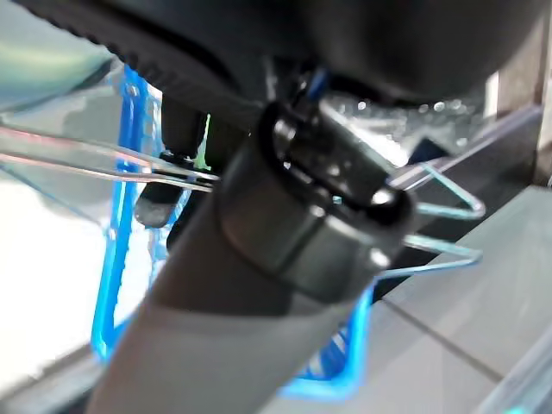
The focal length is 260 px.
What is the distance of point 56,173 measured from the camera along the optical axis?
0.453m

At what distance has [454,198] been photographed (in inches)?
31.14

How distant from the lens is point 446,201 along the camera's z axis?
0.776m

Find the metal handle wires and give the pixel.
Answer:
[97, 172]

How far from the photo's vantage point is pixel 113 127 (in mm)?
461

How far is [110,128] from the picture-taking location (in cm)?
46.1
